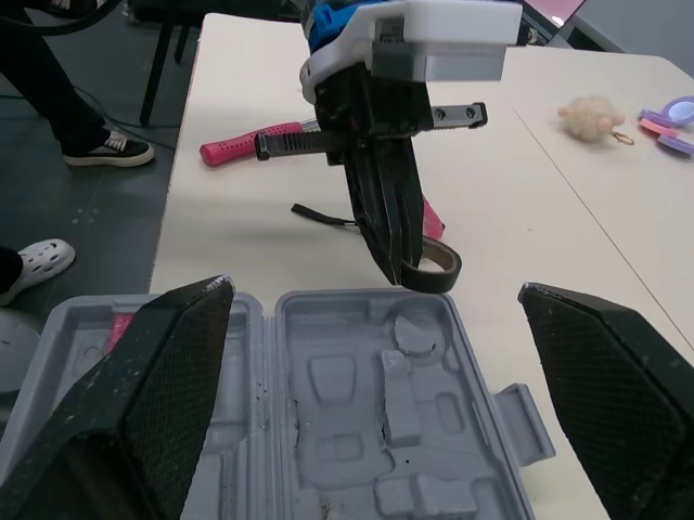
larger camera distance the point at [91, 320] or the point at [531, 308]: point at [91, 320]
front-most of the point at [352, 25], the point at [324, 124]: point at [352, 25]
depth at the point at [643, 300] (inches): 13.6
